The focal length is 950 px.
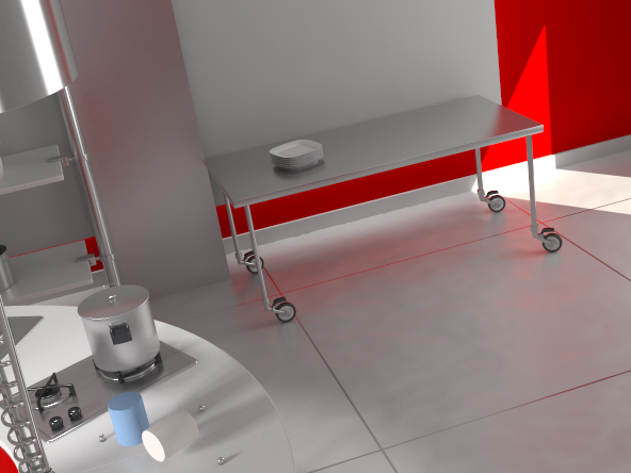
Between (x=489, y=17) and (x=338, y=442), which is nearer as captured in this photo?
(x=338, y=442)

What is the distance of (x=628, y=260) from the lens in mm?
4604

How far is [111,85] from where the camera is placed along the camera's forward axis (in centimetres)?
460

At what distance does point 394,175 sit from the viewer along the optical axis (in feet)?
18.4

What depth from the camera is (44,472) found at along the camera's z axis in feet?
4.61

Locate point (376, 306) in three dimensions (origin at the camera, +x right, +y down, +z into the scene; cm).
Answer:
(30, 34, 457)

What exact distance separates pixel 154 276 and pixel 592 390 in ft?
7.80

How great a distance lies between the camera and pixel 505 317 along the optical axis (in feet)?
14.0

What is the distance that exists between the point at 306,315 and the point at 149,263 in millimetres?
932

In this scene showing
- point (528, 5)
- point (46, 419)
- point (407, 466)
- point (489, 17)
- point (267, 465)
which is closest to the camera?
point (267, 465)

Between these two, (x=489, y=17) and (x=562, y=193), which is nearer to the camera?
(x=489, y=17)

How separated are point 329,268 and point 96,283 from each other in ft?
4.33

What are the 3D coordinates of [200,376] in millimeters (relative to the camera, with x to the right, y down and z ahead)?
(-300, 367, 2471)

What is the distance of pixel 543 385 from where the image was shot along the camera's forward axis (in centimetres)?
373

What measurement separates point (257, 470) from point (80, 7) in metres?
3.01

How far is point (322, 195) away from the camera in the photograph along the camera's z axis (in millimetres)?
5515

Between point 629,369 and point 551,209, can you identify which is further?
point 551,209

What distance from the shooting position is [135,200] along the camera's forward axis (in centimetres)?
482

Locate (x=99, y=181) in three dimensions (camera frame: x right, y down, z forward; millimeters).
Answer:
(-1072, -271, 4736)

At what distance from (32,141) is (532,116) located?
291 cm

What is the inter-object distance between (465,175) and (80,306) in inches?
143

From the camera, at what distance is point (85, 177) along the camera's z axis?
443 cm

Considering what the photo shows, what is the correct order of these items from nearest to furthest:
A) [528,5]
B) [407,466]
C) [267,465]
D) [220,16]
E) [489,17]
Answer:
1. [267,465]
2. [407,466]
3. [220,16]
4. [489,17]
5. [528,5]
